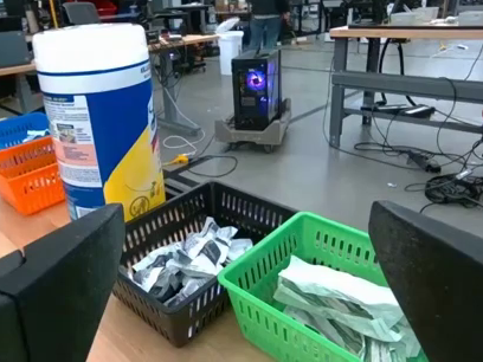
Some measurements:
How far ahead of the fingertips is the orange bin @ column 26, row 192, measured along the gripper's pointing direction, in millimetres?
~300 millimetres.
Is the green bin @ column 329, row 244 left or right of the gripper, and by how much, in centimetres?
Right by 8.8 centimetres.
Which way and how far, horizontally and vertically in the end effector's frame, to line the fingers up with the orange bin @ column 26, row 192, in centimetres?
Left by 22.3 centimetres, then down by 14.5 centimetres.
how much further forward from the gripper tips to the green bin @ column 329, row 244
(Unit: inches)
~6.7 inches.
